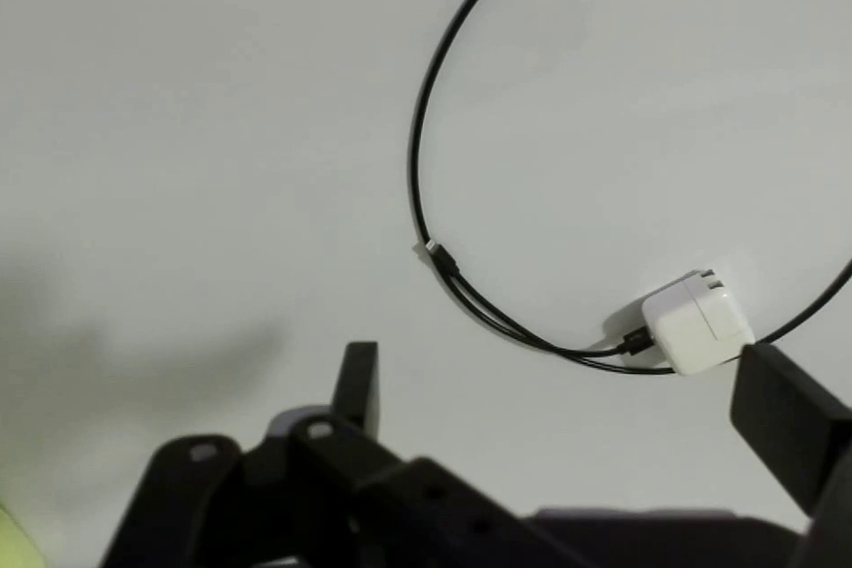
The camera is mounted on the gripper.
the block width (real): 0.05 metres
